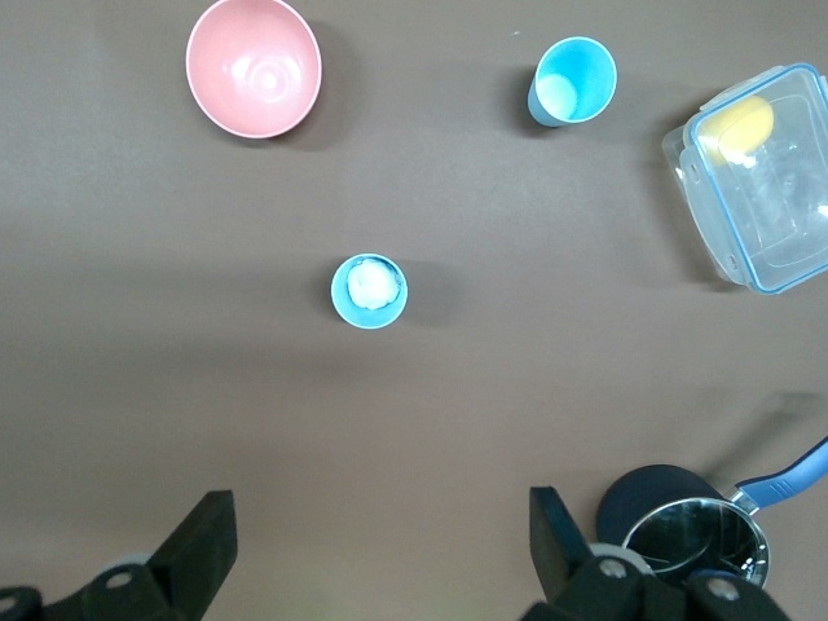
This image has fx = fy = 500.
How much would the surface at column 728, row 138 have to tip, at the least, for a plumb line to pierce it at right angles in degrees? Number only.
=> 10
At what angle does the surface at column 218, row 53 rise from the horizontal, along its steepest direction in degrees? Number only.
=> 44
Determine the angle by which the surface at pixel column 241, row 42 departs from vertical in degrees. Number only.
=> 59
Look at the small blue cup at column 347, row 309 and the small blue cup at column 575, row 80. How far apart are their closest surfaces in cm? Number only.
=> 21.1
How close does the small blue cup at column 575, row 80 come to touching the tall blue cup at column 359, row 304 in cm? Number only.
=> 21.1
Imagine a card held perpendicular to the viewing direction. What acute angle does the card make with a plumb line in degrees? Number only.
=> 80
